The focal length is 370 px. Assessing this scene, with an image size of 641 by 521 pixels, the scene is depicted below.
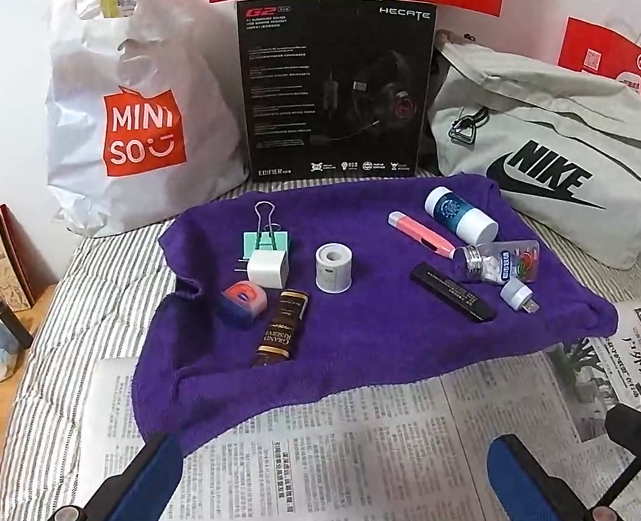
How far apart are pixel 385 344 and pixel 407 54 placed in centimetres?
32.0

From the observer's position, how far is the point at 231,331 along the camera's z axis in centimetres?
27.7

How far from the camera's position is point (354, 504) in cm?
17.9

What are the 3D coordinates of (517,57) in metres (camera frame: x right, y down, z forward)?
(0.216, -0.247, 0.335)

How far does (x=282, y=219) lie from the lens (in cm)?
37.4

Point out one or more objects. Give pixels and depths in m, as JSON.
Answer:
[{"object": "black stick", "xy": [452, 292], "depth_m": 0.286}, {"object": "grey Nike bag", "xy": [569, 156], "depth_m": 0.327}, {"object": "white tape roll", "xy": [334, 268], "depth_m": 0.289}, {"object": "white charger plug", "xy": [268, 268], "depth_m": 0.294}, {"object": "white Miniso bag", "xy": [130, 108], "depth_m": 0.295}, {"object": "green binder clip", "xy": [266, 234], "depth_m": 0.334}]

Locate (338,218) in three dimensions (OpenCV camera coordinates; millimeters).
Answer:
(19, -43, 380)

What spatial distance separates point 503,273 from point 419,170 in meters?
0.23

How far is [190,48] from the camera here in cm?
28.7

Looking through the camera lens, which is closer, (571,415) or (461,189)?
(571,415)

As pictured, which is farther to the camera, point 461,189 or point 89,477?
point 461,189

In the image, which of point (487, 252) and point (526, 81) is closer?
point (487, 252)

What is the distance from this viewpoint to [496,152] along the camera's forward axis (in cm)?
38.4

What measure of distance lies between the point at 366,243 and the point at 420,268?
0.206 feet

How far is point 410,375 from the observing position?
0.773ft

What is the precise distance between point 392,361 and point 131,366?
0.20m

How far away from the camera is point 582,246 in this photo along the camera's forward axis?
35.6cm

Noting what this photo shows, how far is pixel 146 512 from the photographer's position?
0.07 metres
